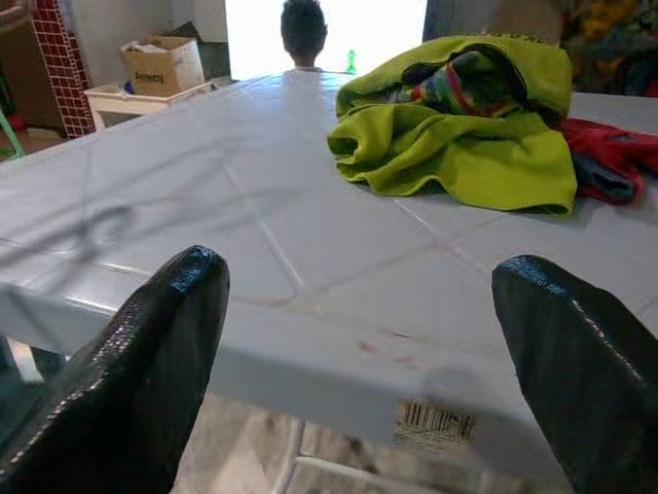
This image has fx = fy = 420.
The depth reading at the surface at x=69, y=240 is 270 mm.
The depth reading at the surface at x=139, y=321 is 66 mm.
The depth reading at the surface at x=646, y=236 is 292 mm.
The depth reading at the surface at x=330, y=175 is 380 mm.
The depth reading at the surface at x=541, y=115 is 395 mm.
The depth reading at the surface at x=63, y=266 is 245 mm.
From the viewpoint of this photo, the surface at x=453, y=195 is 326 mm away.
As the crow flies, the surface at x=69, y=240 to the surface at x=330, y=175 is 212 mm.
